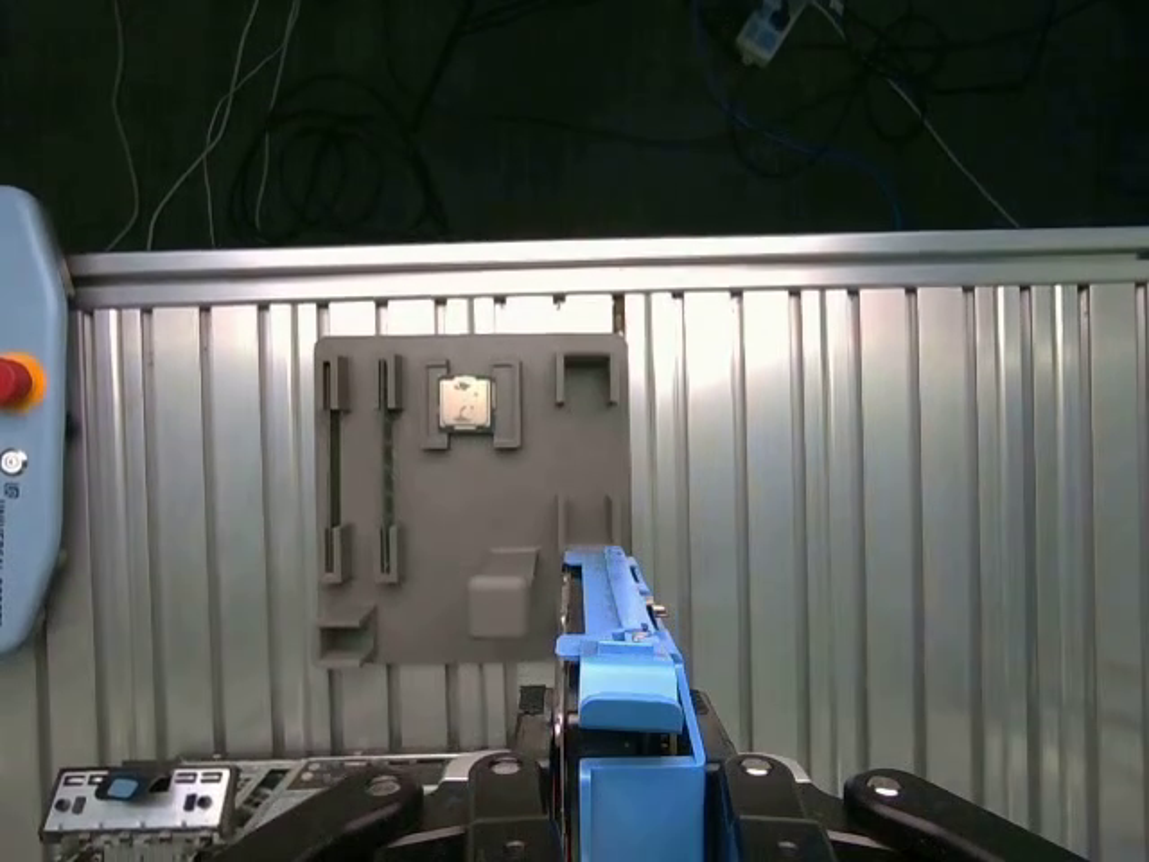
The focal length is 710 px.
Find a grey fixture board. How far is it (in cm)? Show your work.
Location: (471, 512)
Opposite edges: (472, 334), (472, 661)
Size in pixels = 661 - 334 = 327 px
True size ~ 21.7 cm
Distance from the camera = focal length * true size / size in pixels = 710 * 21.7 / 327 = 47.1 cm
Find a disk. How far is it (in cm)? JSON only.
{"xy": [618, 656], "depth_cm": 13.4}
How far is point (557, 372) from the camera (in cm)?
44.0
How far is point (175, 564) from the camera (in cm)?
47.8
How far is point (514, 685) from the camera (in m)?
0.479
